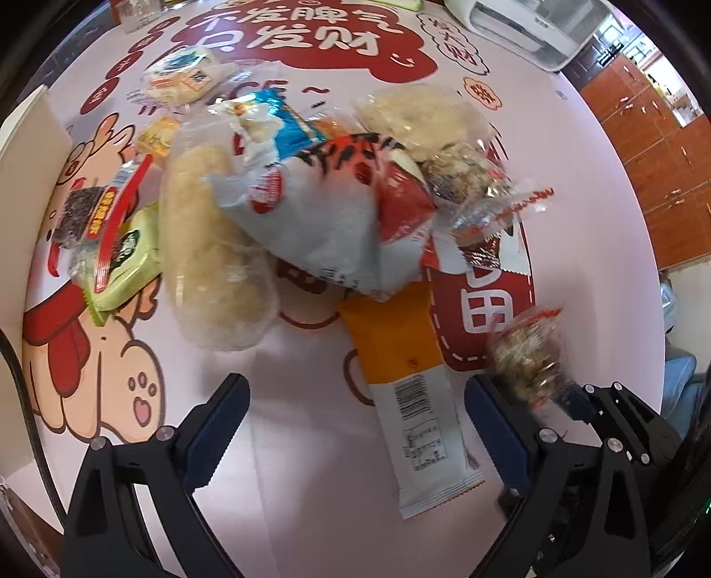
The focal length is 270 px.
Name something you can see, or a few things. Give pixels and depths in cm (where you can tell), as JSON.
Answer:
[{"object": "long pale bread roll", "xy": [209, 249], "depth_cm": 8.2}, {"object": "big white-and-red cake bag", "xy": [320, 214], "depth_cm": 9.2}, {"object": "seaweed snack", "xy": [82, 214]}, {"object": "orange-and-white wafer packet", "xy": [407, 391], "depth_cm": 11.9}, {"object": "blue-topped packet", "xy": [278, 120], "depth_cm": 12.5}, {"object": "green packet", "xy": [127, 262], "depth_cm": 10.3}]

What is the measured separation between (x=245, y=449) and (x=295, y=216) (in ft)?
0.371

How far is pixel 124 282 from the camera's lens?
103mm

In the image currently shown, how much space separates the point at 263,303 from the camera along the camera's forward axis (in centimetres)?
9.0

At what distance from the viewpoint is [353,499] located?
0.396 ft

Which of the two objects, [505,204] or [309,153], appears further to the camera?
[505,204]

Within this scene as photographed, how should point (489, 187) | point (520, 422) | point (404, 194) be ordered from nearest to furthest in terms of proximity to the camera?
point (520, 422) → point (404, 194) → point (489, 187)

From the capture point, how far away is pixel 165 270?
0.087 metres

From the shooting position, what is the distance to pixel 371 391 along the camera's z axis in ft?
0.421

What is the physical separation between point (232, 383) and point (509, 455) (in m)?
0.102

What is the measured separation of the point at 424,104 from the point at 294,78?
0.108 m

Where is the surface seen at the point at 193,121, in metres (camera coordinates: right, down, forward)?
(-0.069, -0.078, 0.084)

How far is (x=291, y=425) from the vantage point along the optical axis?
12.3 cm

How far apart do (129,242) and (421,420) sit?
173mm

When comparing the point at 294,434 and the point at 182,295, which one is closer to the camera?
the point at 182,295

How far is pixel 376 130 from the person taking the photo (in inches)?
5.47

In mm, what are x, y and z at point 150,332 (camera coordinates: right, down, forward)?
(-108, 16, 116)

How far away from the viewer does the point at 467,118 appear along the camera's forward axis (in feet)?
0.474
